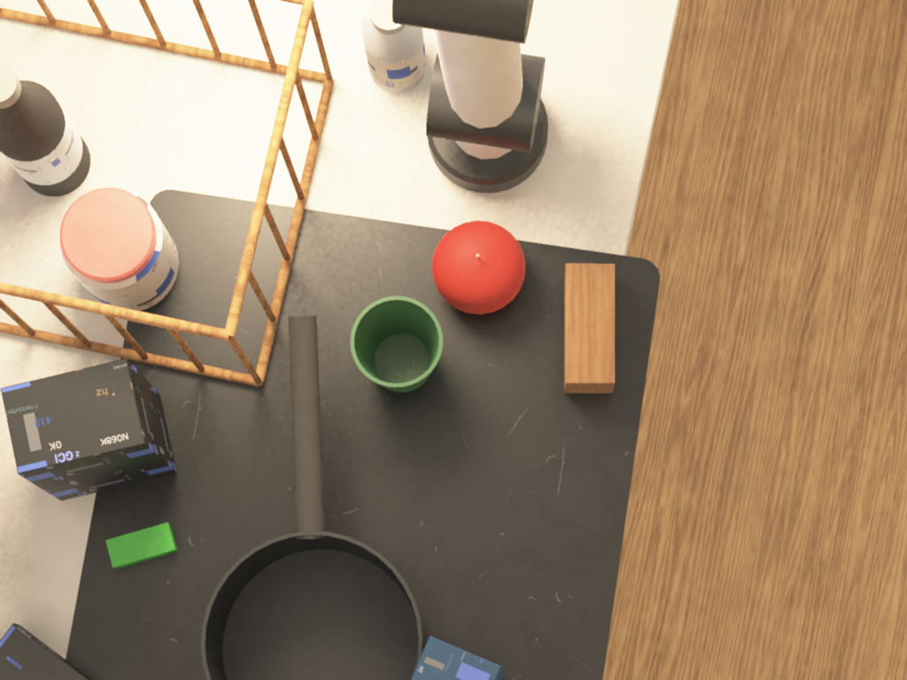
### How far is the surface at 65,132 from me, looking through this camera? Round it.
1.9 m

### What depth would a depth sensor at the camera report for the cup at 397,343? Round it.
2.0 m

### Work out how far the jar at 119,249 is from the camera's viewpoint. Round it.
1.9 m

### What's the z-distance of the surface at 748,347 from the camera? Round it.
2.6 m

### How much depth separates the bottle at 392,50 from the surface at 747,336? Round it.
0.7 m

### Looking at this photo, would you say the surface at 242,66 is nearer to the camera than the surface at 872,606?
yes

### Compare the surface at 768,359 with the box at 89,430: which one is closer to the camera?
the box at 89,430

